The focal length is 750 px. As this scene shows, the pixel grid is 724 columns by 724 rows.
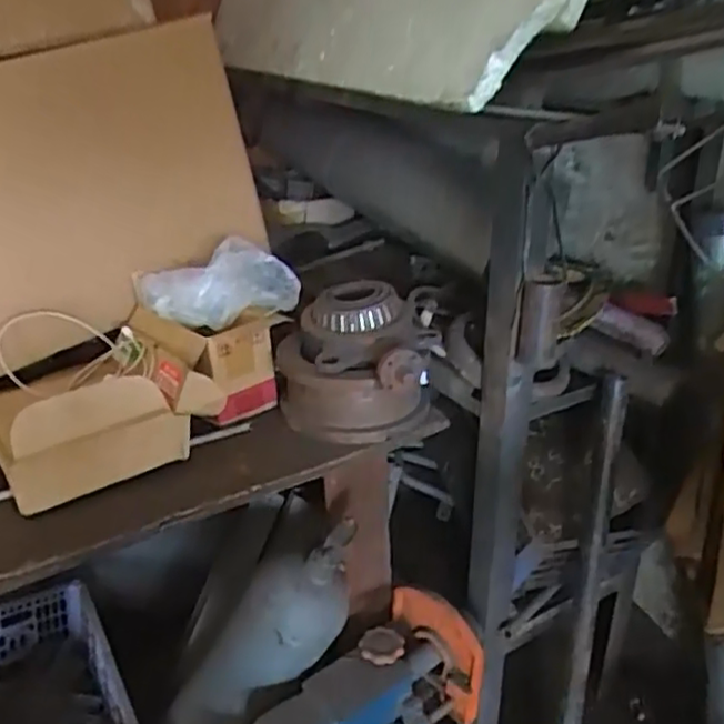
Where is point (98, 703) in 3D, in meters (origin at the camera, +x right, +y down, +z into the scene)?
(-0.477, 0.617, 1.350)

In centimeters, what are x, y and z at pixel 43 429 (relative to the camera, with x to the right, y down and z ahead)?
(-38.4, 8.1, 90.1)

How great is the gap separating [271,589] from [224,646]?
0.512 ft

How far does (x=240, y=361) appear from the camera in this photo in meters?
1.078

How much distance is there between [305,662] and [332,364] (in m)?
0.444

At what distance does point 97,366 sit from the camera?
1.112 m

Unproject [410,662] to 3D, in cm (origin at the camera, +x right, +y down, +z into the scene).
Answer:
(7.7, 47.9, 119.1)

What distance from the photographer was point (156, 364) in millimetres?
1035

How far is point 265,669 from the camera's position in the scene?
43.55 inches

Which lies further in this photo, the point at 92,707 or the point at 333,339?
the point at 92,707

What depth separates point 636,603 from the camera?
1507 millimetres

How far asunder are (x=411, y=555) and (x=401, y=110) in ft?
2.830

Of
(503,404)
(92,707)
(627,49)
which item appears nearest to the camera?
(627,49)

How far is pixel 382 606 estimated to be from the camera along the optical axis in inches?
51.00

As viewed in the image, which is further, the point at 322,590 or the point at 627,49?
the point at 322,590

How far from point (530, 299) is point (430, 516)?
654 mm

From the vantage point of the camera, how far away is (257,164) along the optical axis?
177.2 cm

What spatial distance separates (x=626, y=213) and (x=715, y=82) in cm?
27.8

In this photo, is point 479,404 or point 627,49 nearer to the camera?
point 627,49

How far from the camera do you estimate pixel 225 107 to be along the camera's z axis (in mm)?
1091

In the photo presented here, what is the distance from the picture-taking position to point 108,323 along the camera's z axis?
47.04 inches

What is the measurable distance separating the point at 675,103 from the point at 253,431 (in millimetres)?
683

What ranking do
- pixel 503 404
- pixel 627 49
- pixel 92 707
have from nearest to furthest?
pixel 627 49 → pixel 503 404 → pixel 92 707
